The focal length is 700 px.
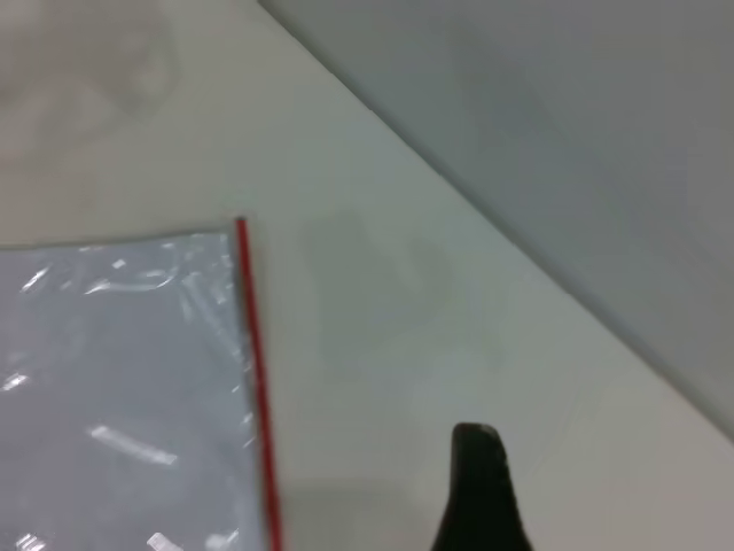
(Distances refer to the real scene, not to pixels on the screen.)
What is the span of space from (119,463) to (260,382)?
13.1 cm

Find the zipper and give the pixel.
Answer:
(260,383)

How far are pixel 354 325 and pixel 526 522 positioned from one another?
0.230m

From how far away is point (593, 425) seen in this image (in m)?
0.654

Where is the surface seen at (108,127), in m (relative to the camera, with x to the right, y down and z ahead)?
(-0.240, -0.146, 0.670)

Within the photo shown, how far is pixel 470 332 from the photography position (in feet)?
2.176

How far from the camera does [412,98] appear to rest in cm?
66.6

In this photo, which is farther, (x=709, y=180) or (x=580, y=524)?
(x=580, y=524)

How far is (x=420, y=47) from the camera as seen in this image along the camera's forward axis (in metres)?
0.610

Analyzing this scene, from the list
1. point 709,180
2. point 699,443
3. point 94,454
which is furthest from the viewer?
point 699,443

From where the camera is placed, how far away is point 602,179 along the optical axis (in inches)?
22.00

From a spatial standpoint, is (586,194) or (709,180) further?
(586,194)

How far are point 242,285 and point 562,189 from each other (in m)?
0.296

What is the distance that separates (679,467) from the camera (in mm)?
655

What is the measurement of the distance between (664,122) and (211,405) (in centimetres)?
41.7

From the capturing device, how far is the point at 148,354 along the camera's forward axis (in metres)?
0.608

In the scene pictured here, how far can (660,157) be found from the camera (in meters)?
0.500

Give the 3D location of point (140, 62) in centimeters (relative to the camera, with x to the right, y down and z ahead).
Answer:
(-21.8, -21.7, 69.8)
